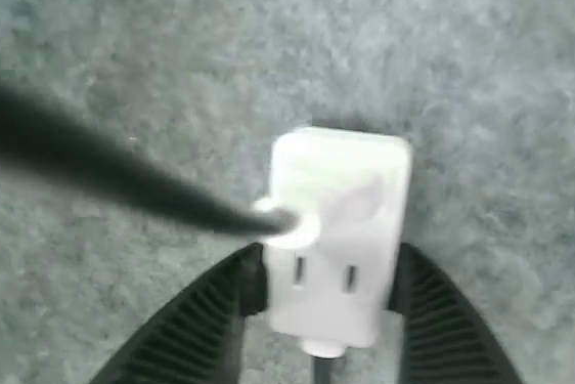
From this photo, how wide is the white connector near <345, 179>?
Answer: 2.7 cm or so.
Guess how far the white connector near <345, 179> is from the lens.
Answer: Close to 10.3 cm.
